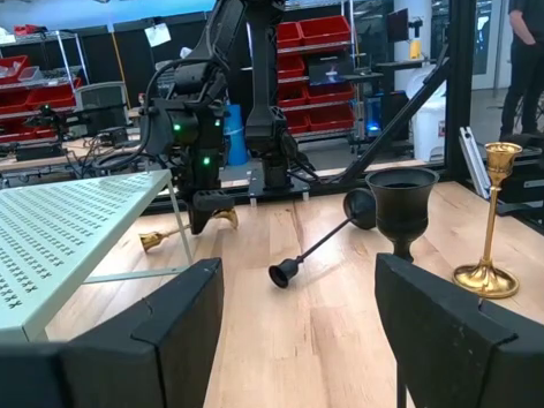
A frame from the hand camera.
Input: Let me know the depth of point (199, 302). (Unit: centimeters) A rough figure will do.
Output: 8 cm
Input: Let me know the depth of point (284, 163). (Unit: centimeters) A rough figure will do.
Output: 75 cm
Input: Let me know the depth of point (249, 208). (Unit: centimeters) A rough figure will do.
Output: 74 cm
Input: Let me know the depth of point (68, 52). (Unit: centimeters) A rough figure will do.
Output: 415 cm
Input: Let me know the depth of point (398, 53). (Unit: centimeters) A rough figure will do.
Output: 387 cm
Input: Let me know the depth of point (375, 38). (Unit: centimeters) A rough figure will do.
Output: 394 cm
